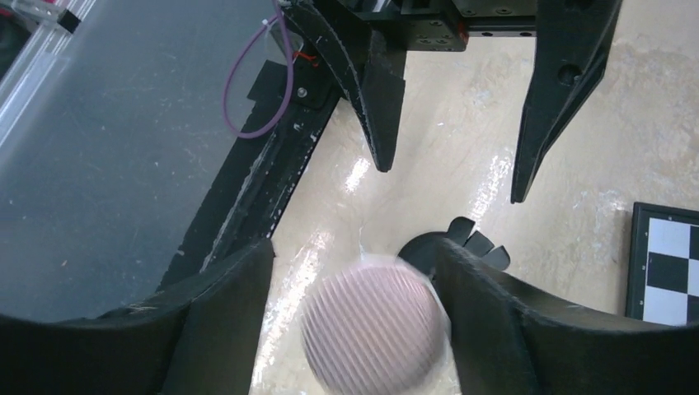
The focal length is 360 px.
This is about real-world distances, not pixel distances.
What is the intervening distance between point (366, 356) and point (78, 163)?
0.62 metres

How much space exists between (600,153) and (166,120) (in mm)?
588

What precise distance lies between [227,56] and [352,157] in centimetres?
26.3

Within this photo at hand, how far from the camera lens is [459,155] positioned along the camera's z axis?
446mm

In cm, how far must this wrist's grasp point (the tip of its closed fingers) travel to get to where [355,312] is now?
2.5

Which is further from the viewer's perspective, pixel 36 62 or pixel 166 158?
pixel 36 62

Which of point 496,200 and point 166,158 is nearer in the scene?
point 496,200

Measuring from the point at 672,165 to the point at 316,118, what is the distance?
16.81 inches

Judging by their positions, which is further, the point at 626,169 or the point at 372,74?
the point at 626,169

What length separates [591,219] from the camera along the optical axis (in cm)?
40.0

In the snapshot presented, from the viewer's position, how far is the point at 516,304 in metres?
0.08

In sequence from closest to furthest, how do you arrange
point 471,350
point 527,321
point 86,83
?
point 527,321
point 471,350
point 86,83

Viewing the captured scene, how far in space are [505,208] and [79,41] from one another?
0.74 m

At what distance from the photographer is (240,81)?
52.8cm

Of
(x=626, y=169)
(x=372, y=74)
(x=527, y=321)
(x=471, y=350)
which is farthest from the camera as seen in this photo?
(x=626, y=169)

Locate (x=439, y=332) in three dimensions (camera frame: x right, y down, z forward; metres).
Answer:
(0.029, 0.045, 0.123)

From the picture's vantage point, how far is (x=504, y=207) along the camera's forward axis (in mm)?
420

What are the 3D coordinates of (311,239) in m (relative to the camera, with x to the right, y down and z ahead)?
(-0.056, 0.048, 0.456)

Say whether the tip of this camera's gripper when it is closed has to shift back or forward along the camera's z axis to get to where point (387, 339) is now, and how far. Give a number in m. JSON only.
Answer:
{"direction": "back", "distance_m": 0.027}

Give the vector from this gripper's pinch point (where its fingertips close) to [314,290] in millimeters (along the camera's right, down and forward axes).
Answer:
(-49, 82, 292)

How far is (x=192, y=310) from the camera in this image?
0.255 ft

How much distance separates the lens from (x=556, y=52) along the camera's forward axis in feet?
0.43

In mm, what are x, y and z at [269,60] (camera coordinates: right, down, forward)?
(-128, -210, 527)

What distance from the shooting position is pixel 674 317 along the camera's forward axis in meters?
0.35

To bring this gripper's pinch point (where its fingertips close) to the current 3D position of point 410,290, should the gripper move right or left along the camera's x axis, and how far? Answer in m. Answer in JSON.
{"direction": "right", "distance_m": 0.022}

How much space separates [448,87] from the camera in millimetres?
471

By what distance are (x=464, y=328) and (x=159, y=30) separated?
0.68 meters
